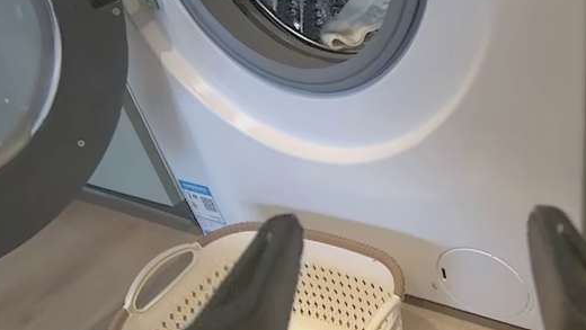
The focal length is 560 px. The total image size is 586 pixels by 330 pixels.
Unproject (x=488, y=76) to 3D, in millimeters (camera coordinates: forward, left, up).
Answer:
(435, -160, 74)

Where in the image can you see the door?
(104, 91)

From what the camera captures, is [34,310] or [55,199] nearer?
[55,199]

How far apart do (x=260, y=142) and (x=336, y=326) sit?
0.25 metres

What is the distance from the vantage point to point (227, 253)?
28.79 inches

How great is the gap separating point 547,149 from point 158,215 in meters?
0.80

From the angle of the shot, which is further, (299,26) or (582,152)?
(299,26)

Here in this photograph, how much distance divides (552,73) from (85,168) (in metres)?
0.50

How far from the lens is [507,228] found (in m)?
0.52

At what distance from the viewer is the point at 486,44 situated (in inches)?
16.74

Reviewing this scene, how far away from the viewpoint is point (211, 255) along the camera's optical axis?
28.29 inches

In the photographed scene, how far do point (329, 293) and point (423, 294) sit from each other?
117 mm

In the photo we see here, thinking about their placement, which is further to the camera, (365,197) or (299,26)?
(299,26)

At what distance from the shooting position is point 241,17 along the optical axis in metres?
0.65

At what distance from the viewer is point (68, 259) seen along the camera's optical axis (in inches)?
41.51

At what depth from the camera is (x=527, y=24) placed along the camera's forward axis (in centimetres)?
38.7

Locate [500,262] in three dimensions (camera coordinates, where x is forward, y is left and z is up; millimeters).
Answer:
(555, -218, -106)

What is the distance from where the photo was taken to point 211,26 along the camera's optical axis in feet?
2.08
